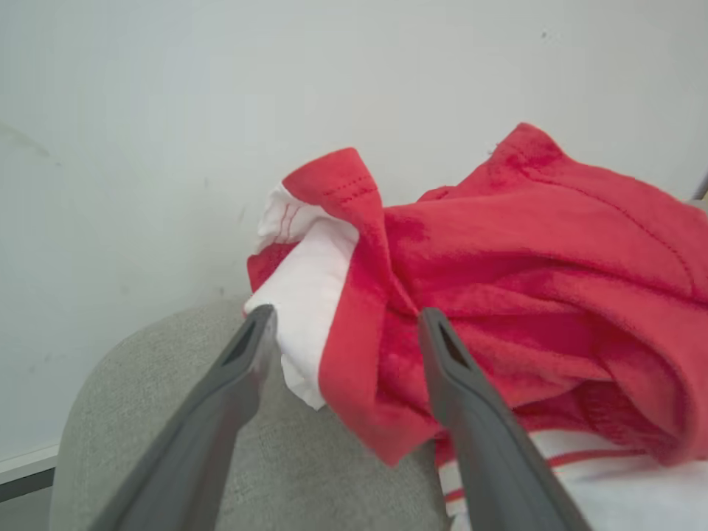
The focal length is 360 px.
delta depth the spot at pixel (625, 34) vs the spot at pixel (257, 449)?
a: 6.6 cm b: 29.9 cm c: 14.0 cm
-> b
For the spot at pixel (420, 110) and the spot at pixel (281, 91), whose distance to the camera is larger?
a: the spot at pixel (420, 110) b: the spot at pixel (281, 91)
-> a
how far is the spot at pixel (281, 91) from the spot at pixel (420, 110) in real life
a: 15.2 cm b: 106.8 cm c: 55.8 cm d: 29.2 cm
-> a
